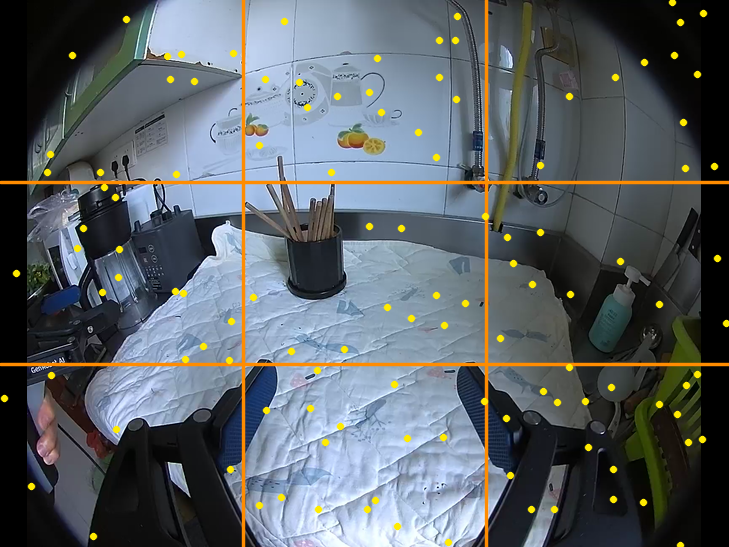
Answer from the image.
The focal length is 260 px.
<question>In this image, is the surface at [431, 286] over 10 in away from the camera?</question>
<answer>yes</answer>
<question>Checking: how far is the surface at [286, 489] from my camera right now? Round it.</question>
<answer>roughly 7 in</answer>
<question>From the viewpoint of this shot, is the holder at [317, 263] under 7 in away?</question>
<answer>no</answer>
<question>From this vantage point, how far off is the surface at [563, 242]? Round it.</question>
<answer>roughly 19 in</answer>
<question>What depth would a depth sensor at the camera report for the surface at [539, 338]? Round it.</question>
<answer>roughly 14 in</answer>
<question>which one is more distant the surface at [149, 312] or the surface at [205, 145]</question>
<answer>the surface at [205, 145]</answer>
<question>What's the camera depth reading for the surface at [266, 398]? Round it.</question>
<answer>roughly 4 in</answer>
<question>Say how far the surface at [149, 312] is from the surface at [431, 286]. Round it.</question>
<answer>roughly 24 in</answer>
